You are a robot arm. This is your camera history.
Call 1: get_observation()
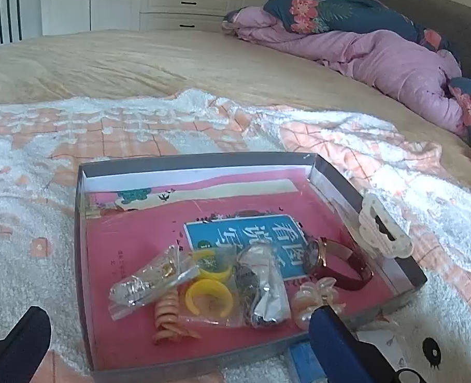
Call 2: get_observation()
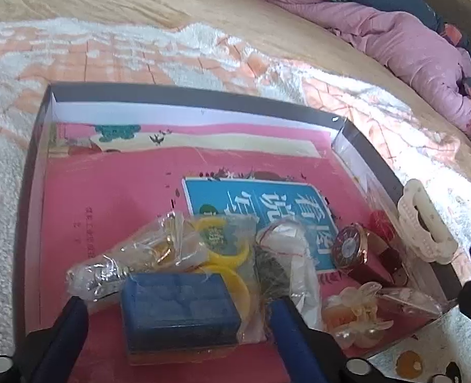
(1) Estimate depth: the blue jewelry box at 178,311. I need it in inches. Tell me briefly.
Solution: Looks like 4.3 in.
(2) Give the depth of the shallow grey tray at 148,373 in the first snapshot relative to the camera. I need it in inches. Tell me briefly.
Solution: Around 6.3 in.
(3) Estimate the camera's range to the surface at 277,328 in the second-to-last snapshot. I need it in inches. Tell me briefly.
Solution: Looks like 9.1 in.
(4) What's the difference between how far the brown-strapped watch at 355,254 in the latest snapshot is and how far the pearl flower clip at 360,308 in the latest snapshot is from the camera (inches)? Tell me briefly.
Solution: Roughly 1.5 in.
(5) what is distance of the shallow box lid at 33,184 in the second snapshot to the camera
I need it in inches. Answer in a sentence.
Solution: Its depth is about 6.0 in.
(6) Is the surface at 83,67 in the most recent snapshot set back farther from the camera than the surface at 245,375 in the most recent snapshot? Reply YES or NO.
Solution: YES.
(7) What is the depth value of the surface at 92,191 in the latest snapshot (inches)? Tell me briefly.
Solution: 7.5 in from the camera.
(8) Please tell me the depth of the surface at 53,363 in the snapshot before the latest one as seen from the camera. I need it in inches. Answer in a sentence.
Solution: The surface at 53,363 in the snapshot before the latest one sits about 6.7 in away.
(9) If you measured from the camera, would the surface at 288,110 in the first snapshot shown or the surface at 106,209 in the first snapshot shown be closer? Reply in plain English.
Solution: Going with the surface at 106,209 in the first snapshot shown.
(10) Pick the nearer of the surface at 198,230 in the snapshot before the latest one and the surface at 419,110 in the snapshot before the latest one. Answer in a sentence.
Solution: It's the surface at 198,230 in the snapshot before the latest one.
